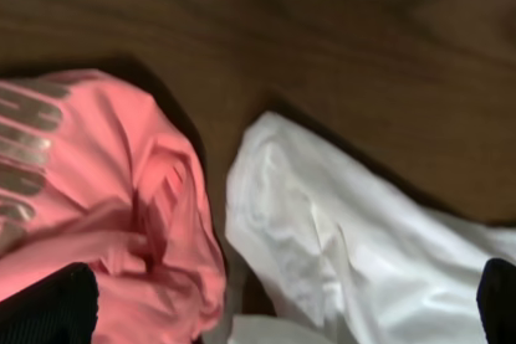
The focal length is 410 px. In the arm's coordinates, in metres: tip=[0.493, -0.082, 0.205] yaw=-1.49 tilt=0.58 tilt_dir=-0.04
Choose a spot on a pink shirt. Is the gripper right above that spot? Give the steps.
Pink shirt: pixel (41, 173)
Where the gripper would land: (257, 218)
Gap right in the picture ≈ -0.140 m
Gap up in the picture ≈ 0.029 m
Picture right, in the arm's axes = (cos(yaw), sin(yaw)) = (cos(-1.49), sin(-1.49)) = (0.081, -0.997)
Picture up, in the arm's axes = (-sin(yaw), cos(yaw)) = (0.997, 0.081)
Move = gap right × picture right + gap up × picture up = -0.140 × (0.081, -0.997) + 0.029 × (0.997, 0.081) = (0.018, 0.142) m
Goal = tip + move = (0.493, -0.082) + (0.018, 0.142) = (0.511, 0.060) m
Length of the move = √(0.018² + 0.142²) = 0.143 m
Lined up (within 0.02 m)? 0.143 ≥ 0.02, so no
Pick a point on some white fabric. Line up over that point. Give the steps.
White fabric: pixel (367, 262)
Where the gripper would land: (257, 218)
Gap right in the picture ≈ 0.080 m
Gap up in the picture ≈ -0.031 m
Picture right, in the arm's axes = (cos(yaw), sin(yaw)) = (cos(-1.49), sin(-1.49)) = (0.081, -0.997)
Picture up, in the arm's axes = (-sin(yaw), cos(yaw)) = (0.997, 0.081)
Move = gap right × picture right + gap up × picture up = 0.080 × (0.081, -0.997) + (-0.031) × (0.997, 0.081) = (-0.024, -0.082) m
Goal = tip + move = (0.493, -0.082) + (-0.024, -0.082) = (0.469, -0.164) m
Length of the move = √((-0.024)² + (-0.082)²) = 0.085 m
Lined up before the move (within 0.02 m)? 0.085 ≥ 0.02, so no
